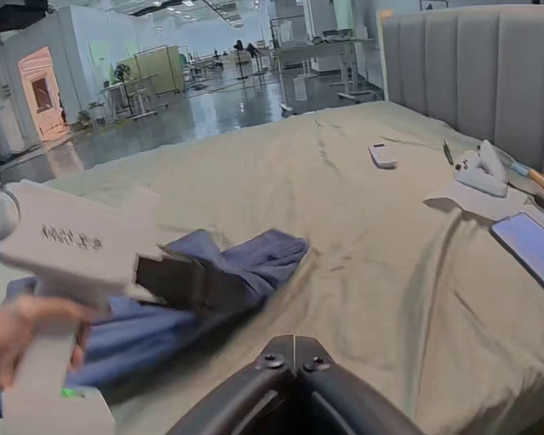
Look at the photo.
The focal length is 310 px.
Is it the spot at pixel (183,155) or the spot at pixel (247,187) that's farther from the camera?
the spot at pixel (183,155)
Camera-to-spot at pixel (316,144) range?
0.851 meters
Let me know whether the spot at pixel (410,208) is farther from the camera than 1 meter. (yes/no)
no
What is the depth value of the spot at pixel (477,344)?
0.262 meters
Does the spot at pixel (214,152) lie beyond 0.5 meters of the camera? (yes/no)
yes
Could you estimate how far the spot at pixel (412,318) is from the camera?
0.308 meters
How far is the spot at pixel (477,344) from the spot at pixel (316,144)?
0.687 meters
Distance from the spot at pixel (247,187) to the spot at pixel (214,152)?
0.339 meters
